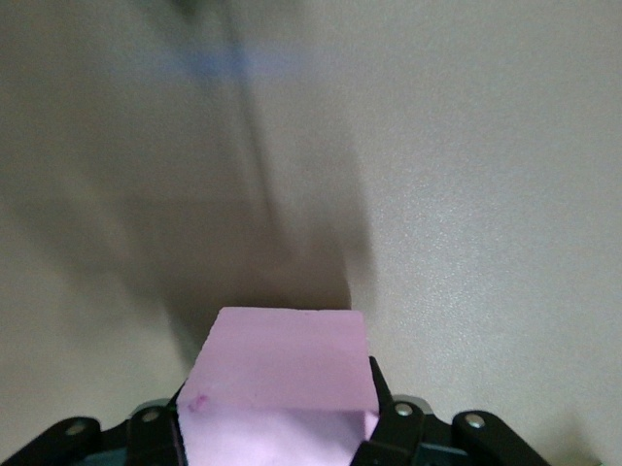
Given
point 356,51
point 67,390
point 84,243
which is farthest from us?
point 67,390

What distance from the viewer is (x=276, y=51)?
5.82 inches

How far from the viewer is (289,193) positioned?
0.161m

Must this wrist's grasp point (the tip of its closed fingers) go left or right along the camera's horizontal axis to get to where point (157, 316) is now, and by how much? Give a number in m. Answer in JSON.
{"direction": "left", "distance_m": 0.063}

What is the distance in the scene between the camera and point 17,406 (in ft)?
0.633

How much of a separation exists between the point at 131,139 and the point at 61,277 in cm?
7.5

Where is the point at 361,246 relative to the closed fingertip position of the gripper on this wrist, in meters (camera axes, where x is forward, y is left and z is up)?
(0.004, -0.032, 0.055)

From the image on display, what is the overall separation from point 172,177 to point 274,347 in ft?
0.274

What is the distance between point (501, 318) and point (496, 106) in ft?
0.317

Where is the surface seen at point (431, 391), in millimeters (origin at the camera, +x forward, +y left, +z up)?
(187, -60, -79)

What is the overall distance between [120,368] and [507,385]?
7.62 inches

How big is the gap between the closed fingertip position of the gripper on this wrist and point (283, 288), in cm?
3.6

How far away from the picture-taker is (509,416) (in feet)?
0.626

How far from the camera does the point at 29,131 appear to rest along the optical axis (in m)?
0.157

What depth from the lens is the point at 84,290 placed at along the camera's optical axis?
17.5cm

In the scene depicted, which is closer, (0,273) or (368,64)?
(368,64)

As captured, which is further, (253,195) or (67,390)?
(67,390)

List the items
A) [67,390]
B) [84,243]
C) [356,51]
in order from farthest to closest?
[67,390] > [84,243] > [356,51]

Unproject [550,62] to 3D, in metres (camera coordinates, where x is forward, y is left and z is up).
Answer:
(0.148, -0.094, 0.068)

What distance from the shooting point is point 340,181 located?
160 mm

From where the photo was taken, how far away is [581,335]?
178 millimetres

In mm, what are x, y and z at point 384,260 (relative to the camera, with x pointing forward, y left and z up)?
(169, -32, -12)

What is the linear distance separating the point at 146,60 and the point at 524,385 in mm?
228

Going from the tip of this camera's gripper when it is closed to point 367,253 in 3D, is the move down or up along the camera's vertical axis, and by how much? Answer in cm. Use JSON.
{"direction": "up", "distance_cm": 5.1}

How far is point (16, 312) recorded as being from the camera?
179 millimetres

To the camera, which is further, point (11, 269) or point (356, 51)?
point (11, 269)

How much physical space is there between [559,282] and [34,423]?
0.892ft
